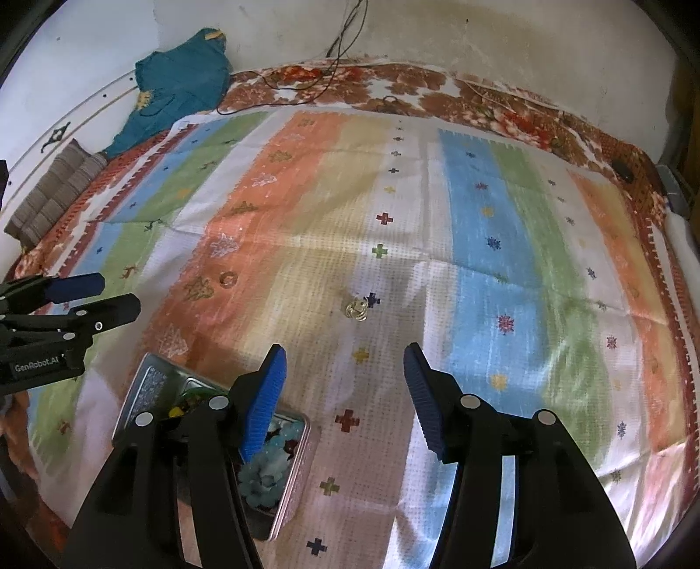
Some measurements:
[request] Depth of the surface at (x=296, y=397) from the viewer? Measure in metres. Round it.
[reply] 0.21 metres.
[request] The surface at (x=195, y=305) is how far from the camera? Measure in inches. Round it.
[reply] 10 inches.
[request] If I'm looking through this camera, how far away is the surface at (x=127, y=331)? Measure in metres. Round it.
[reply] 0.23 metres.
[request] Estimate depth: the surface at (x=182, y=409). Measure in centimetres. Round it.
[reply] 19 centimetres.
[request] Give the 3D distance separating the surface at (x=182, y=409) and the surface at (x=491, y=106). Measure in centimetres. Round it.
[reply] 87 centimetres.
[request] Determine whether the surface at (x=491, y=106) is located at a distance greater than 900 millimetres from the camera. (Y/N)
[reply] N.
